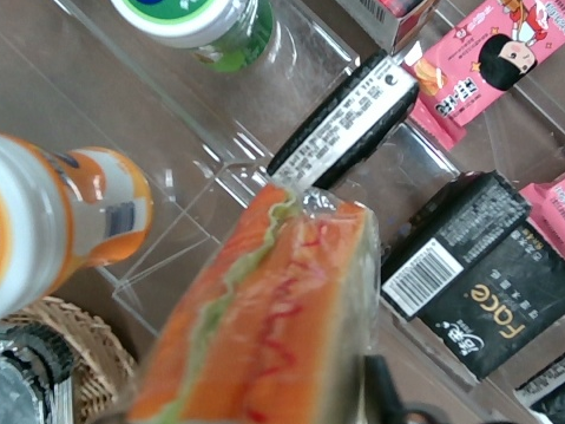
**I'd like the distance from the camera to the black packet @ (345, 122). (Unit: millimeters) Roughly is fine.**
About 195 millimeters

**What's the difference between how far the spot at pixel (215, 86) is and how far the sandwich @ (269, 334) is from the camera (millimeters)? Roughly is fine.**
About 226 millimeters

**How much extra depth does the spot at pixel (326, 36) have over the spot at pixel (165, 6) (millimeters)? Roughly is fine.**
About 149 millimeters

